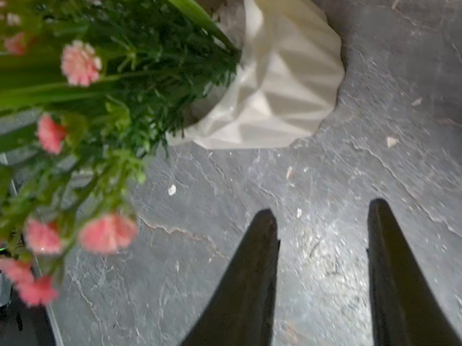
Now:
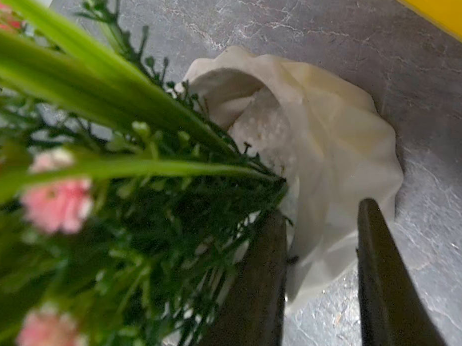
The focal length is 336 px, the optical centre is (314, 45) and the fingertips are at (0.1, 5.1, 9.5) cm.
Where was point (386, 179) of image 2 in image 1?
[327, 63]
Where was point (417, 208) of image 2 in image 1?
[348, 78]
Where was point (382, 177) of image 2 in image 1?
[323, 60]
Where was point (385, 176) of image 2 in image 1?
[326, 61]
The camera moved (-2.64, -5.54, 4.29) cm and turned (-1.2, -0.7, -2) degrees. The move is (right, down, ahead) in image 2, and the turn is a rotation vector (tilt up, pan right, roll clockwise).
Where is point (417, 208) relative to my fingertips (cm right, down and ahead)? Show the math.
Same point in image 1: (348, 78)
Lens distortion: small
Without the rotation = (348, 78) rotated by (1.2, 0.7, 2) degrees = (351, 72)
Parallax in y = 72 - 208 = -136 px
Pixels from centre = 72 - 45 = 27 px
Depth = (focal length × move down - pixels from centre × move ahead) / parallax = (336 × (-5.54) - 27 × 4.29) / (-136) = (-1861.44 - 115.83) / (-136) = -1977.27 / (-136) = 14.5 cm
Right of the camera ≈ 4.5 cm
Down from the camera ≈ 6.6 cm
Offset = (right, down, depth) - fingertips = (4.5, 6.6, 14.5) - (0.1, 5.1, 9.5) = (4.4, 1.5, 5.0) cm
Between the fingers? no
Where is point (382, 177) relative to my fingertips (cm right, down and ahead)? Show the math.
Same point in image 1: (323, 60)
Lens distortion: small
Without the rotation = (323, 60) rotated by (1.2, 0.7, 2) degrees = (327, 53)
Parallax in y = 53 - 177 = -124 px
Pixels from centre = 53 - 45 = 8 px
Depth = (focal length × move down - pixels from centre × move ahead) / parallax = (336 × (-5.54) - 8 × 4.29) / (-124) = (-1861.44 - 34.32) / (-124) = -1895.76 / (-124) = 15.3 cm
Right of the camera ≈ 3.1 cm
Down from the camera ≈ 5.6 cm
Offset = (right, down, depth) - fingertips = (3.1, 5.6, 15.3) - (0.1, 5.1, 9.5) = (3.0, 0.5, 5.8) cm
Between the fingers? no
